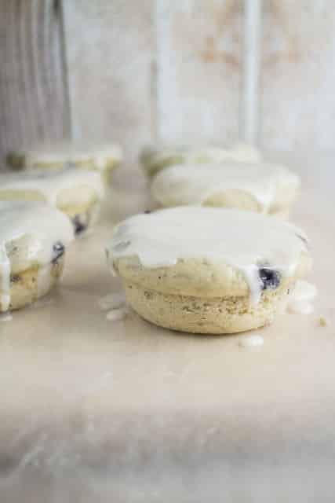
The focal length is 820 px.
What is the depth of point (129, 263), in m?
0.330
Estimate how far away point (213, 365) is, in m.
0.309
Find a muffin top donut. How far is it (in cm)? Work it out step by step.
Location: (209, 252)
Edges: (108, 249), (309, 257)
Size in the image = sqrt((309 - 108)^2 + (257 - 249)^2) = 201 px
Actual size: about 8.0 cm
Depth = focal length * actual size / size in the image = 820 * 8.0 / 201 = 32.6 cm
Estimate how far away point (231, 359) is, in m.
0.313
